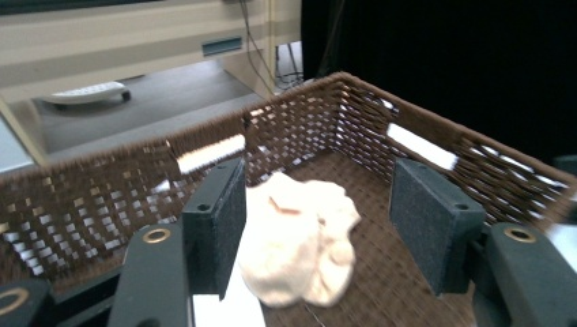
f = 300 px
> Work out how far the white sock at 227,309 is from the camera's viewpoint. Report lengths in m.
0.24 meters
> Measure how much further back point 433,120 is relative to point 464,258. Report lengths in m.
0.23 meters
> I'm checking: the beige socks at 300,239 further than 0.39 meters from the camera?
no
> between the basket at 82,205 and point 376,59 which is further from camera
point 376,59
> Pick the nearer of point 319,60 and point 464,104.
point 464,104
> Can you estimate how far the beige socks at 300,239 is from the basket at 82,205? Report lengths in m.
0.19 meters
